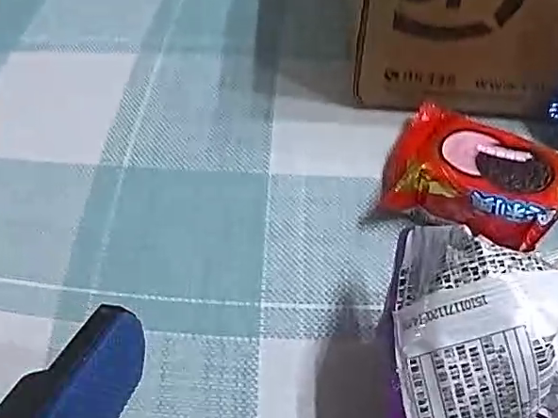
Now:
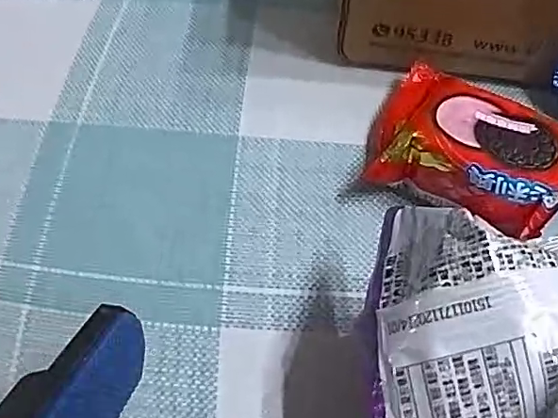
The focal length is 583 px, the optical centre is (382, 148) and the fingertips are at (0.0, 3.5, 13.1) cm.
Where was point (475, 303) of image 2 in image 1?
[473, 301]
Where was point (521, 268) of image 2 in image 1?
[512, 271]
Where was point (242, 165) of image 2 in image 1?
[274, 199]
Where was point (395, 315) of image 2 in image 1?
[408, 315]
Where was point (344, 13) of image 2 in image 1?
[358, 62]
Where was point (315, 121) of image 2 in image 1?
[336, 159]
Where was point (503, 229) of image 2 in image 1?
[504, 244]
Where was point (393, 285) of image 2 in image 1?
[406, 292]
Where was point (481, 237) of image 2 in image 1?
[476, 247]
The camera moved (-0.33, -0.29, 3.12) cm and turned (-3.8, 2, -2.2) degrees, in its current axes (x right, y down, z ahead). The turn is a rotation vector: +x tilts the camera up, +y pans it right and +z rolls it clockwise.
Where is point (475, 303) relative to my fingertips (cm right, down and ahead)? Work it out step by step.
Same point in image 1: (473, 301)
Lens distortion: small
With the camera's turn undone = (473, 301) rotated by (3.8, -2, 2.2) degrees = (446, 263)
Disparity in y = 263 - 303 = -40 px
Pixels from centre = 263 - 148 = 115 px
Depth = (focal length · move down - pixels from centre · move ahead) / disparity = (583 · (-0.29) - 115 · 3.12) / (-40) = (-169.07 - 358.8) / (-40) = -527.87 / (-40) = 13.2 cm
Right of the camera = (x - centre x) · depth / focal length = (475 - 382) · 13.2 / 583 = 2.1 cm
Down from the camera = (y - centre y) · depth / focal length = (303 - 148) · 13.2 / 583 = 3.5 cm
Offset = (right, down, depth) - fingertips = (2.1, 3.5, 13.2) - (0.0, 3.5, 13.1) = (2.1, 0.0, 0.1) cm
If I closed now, would that point be between the fingertips? maybe
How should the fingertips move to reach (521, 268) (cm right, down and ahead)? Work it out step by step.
Same point in image 1: (512, 271)
Lens distortion: small
With the camera's turn undone = (512, 271) rotated by (3.8, -2, 2.2) degrees = (485, 235)
Disparity in x = 485 - 521 = -36 px
Pixels from centre = 485 - 382 = 103 px
Depth = (focal length · move right - pixels from centre · move ahead) / disparity = (583 · (-0.33) - 103 · 3.12) / (-36) = (-192.39 - 321.36) / (-36) = -513.75 / (-36) = 14.3 cm
Right of the camera = (x - centre x) · depth / focal length = (521 - 382) · 14.3 / 583 = 3.4 cm
Down from the camera = (y - centre y) · depth / focal length = (268 - 148) · 14.3 / 583 = 2.9 cm
Offset = (right, down, depth) - fingertips = (3.4, 2.9, 14.3) - (0.0, 3.5, 13.1) = (3.4, -0.6, 1.2) cm
If I closed now, would that point be between the fingertips? maybe
